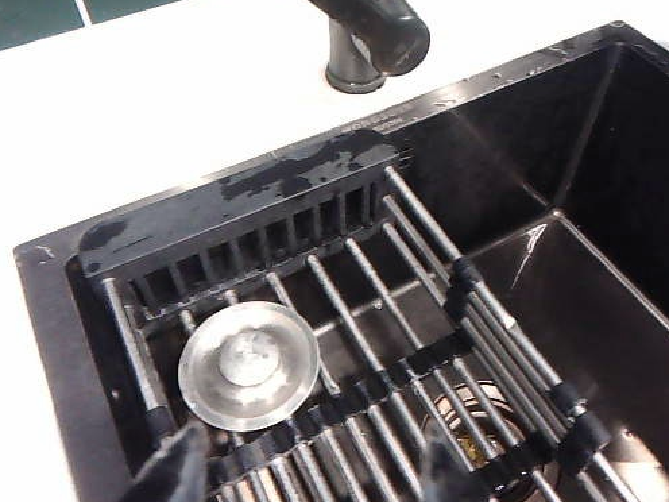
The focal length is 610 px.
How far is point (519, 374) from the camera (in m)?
0.353
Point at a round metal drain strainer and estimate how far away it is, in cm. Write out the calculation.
Pixel: (248, 365)
Opposite edges: (184, 399), (313, 334)
Apparent size = √((313 - 184)² + (399 - 334)²) = 144 px
True size ≈ 8.6 cm
Depth = focal length × true size / apparent size = 610 × 8.6 / 144 = 36.4 cm
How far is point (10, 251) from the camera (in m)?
0.369
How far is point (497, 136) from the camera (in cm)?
50.9
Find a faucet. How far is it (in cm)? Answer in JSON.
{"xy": [381, 39], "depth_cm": 36.8}
